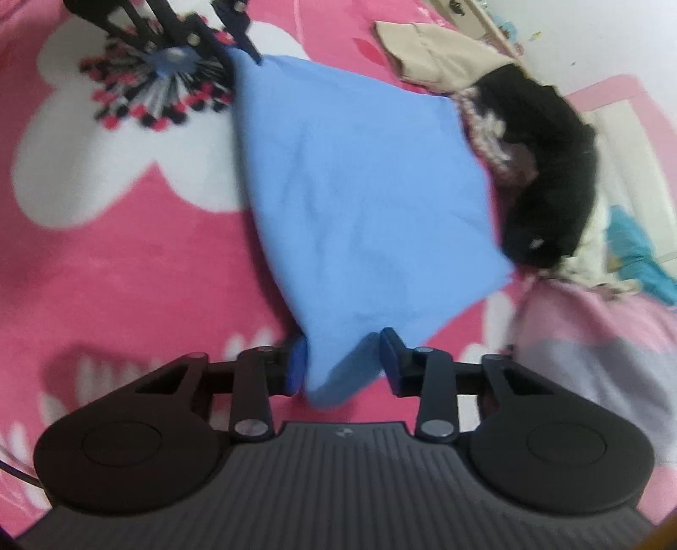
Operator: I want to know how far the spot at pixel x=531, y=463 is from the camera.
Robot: 3.9 cm
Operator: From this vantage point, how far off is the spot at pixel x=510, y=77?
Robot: 37.4 cm
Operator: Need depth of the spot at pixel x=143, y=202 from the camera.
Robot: 12.0 cm
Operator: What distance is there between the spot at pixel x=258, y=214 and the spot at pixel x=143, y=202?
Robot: 5.6 cm
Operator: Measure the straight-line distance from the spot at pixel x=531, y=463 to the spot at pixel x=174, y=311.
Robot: 13.3 cm
